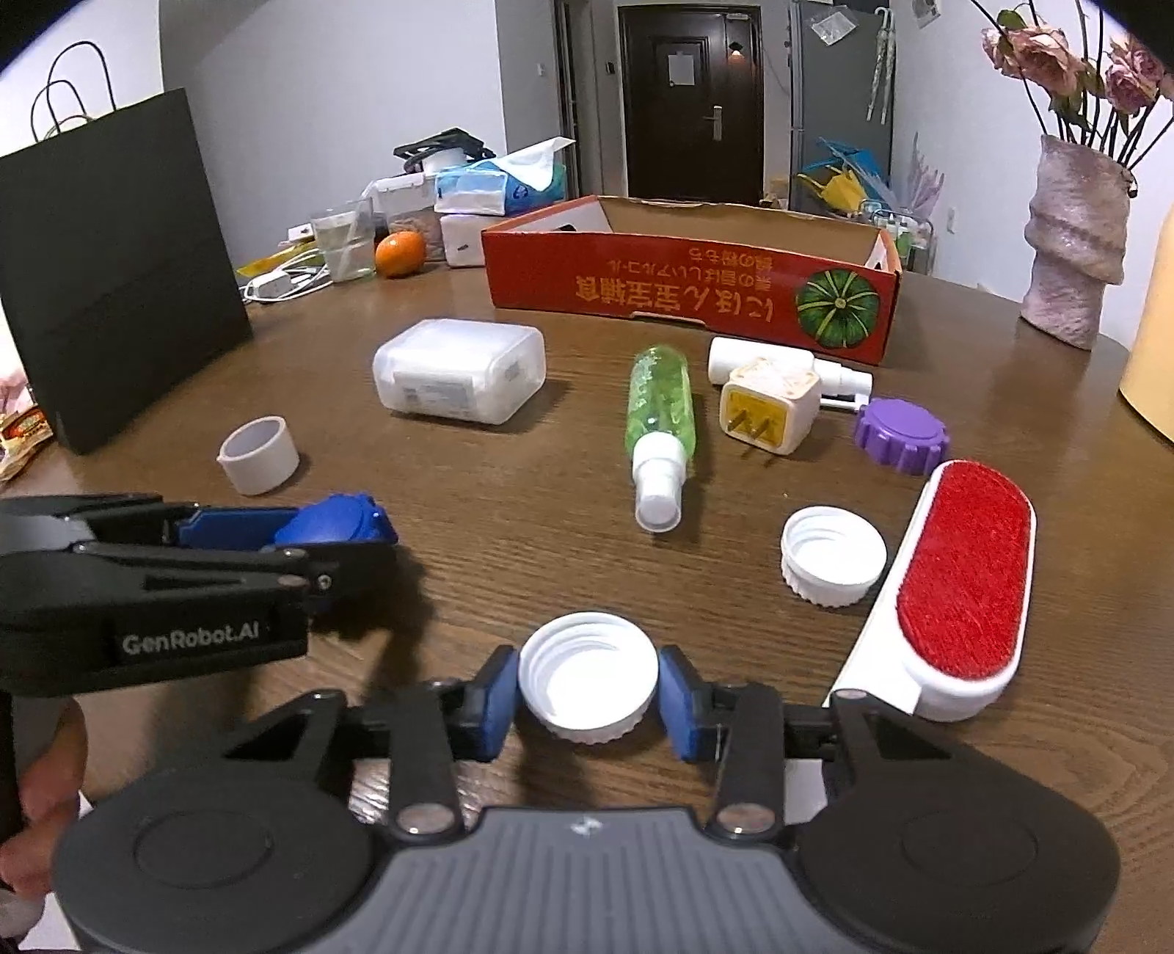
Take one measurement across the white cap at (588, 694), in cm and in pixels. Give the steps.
True size ≈ 3.7 cm
Opposite edges: (588, 612), (588, 745)
Size in the image = 745 − 612 = 133 px
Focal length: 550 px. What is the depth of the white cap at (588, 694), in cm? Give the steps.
Distance from the camera = focal length × true size / size in the image = 550 × 3.7 / 133 = 15.3 cm
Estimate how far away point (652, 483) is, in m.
0.21
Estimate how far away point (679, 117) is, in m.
3.55
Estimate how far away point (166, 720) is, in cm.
15.8
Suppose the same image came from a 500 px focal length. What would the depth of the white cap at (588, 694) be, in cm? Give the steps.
Distance from the camera = focal length × true size / size in the image = 500 × 3.7 / 133 = 13.9 cm
